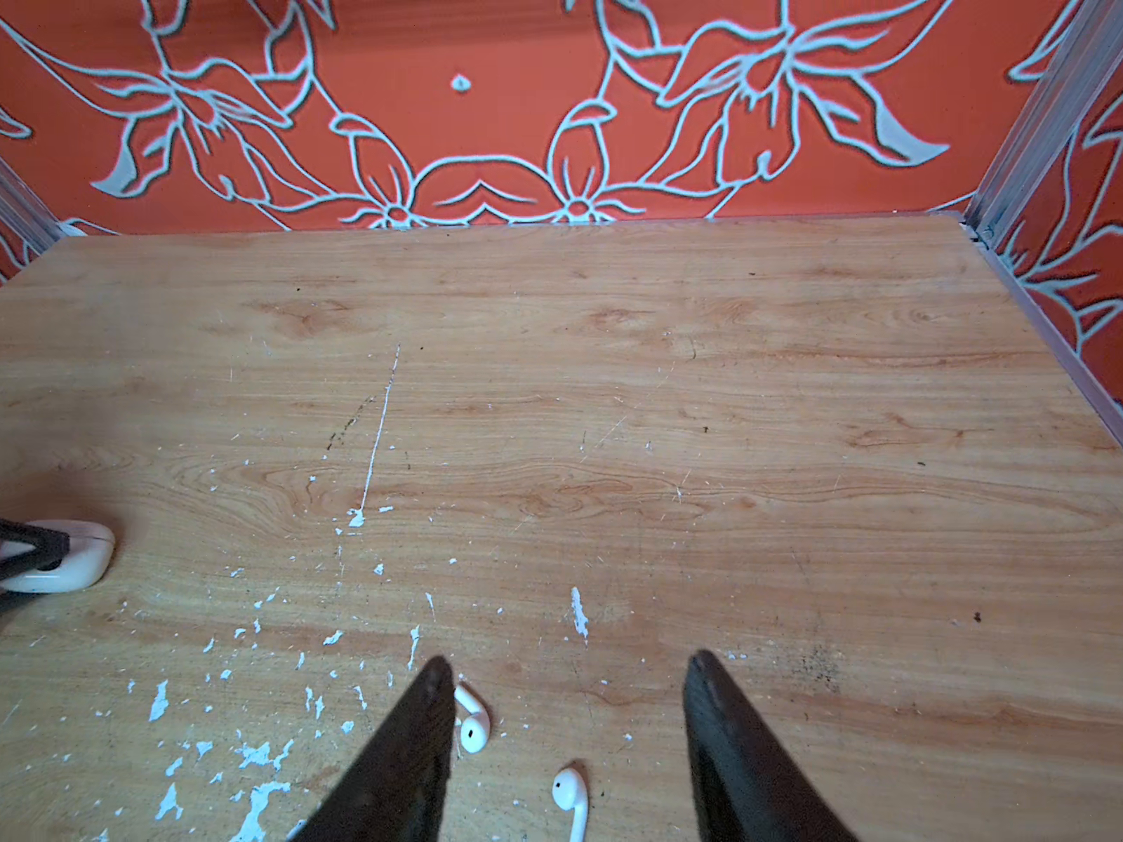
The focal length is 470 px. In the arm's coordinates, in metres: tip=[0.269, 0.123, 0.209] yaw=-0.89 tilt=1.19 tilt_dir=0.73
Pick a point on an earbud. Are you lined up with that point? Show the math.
Earbud: at (477, 723)
Spot straight below the gripper: (612, 779)
Gap right in the image ≈ -0.072 m
Gap up in the image ≈ 0.024 m
Image right, in the arm's axes = (cos(yaw), sin(yaw)) = (cos(-0.89), sin(-0.89)) = (0.629, -0.777)
Image up, in the arm's axes = (-sin(yaw), cos(yaw)) = (0.777, 0.629)
Move = gap right × image right + gap up × image up = -0.072 × (0.629, -0.777) + 0.024 × (0.777, 0.629) = (-0.027, 0.071) m
New position = tip + move = (0.269, 0.123) + (-0.027, 0.071) = (0.242, 0.194) m
Distance to move = √((-0.027)² + 0.071²) = 0.076 m
Lined up (within 0.02 m)? 0.076 ≥ 0.02, so no
